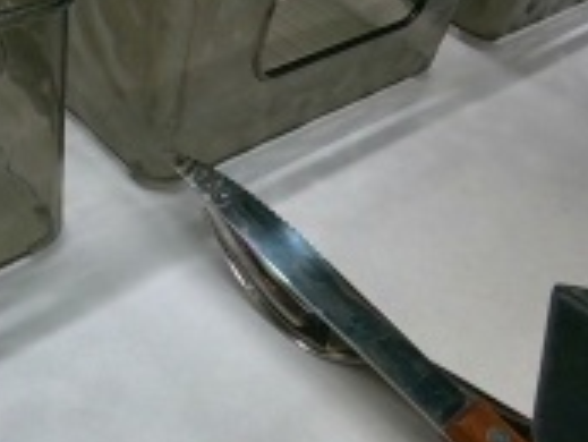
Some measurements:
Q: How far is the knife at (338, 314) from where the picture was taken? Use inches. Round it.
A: 7 in
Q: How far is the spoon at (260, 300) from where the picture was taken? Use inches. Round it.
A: 8 in
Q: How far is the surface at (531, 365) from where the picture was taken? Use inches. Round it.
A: 9 in
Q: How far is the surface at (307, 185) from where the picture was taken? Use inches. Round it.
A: 10 in
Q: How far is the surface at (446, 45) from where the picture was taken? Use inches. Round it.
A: 13 in
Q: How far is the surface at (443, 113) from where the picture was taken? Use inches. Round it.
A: 12 in
